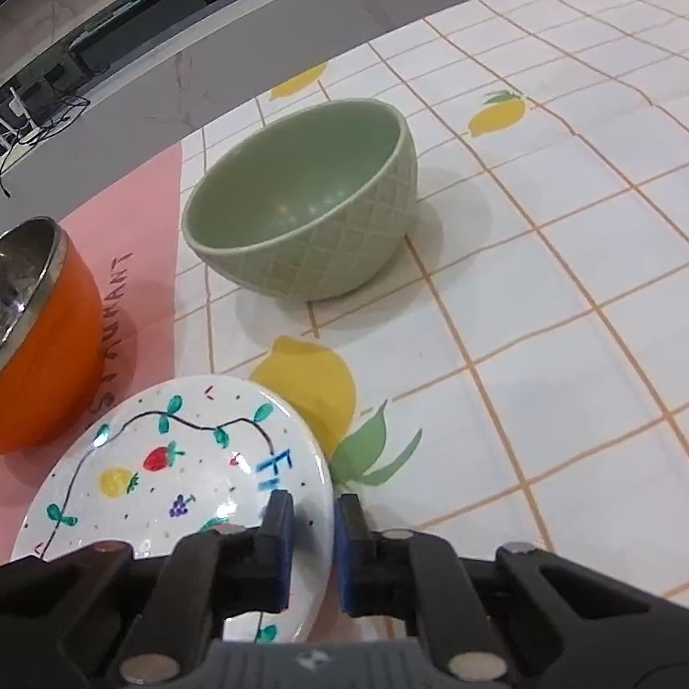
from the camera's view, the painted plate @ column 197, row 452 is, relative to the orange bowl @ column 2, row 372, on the right.
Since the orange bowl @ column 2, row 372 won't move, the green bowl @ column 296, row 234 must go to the left in the image to meet it.
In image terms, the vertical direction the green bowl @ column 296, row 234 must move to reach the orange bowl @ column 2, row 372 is down.
